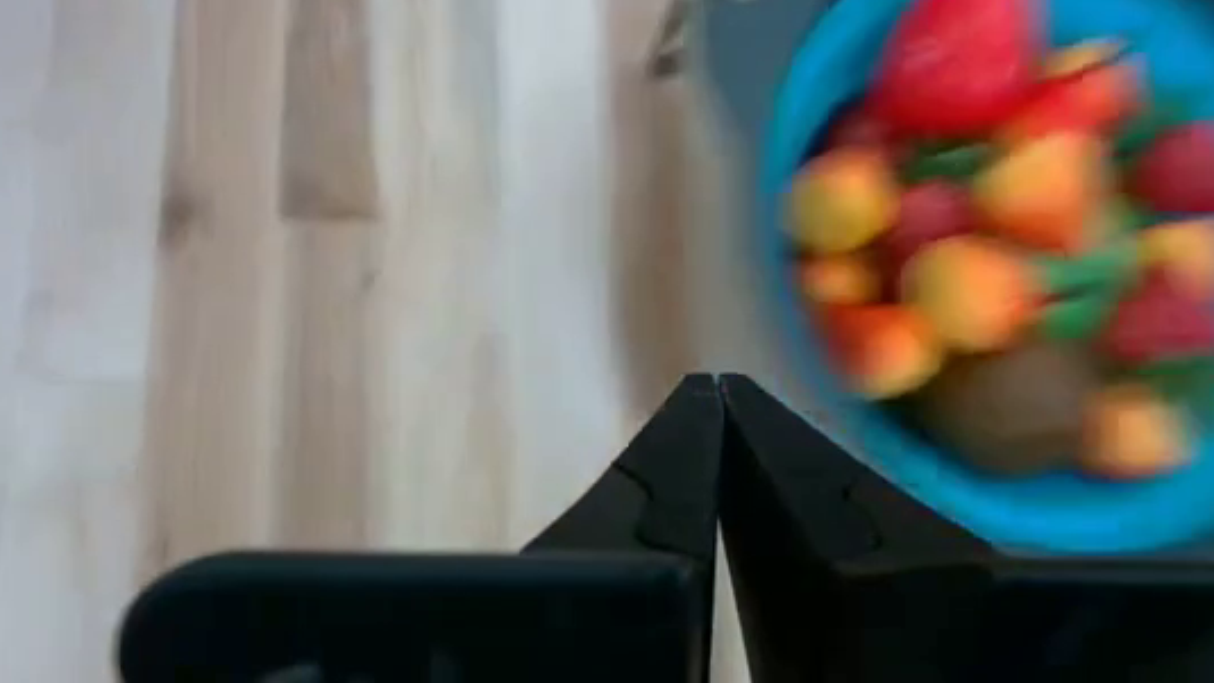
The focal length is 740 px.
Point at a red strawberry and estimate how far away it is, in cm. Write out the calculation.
Position in the image: (960, 51)
Edges: (903, 16), (1036, 63)
Apparent size = √((1036 − 903)² + (63 − 16)²) = 141 px
Physical size ≈ 4.3 cm
Depth = focal length × physical size / apparent size = 740 × 4.3 / 141 = 22.6 cm
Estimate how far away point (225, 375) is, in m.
0.277
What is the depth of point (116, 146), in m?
0.287
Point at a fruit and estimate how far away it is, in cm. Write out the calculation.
Position in the image: (840, 194)
Edges: (841, 148), (841, 250)
Apparent size = 250 − 148 = 102 px
Physical size ≈ 3.2 cm
Depth = focal length × physical size / apparent size = 740 × 3.2 / 102 = 23.2 cm
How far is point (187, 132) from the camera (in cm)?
29.2
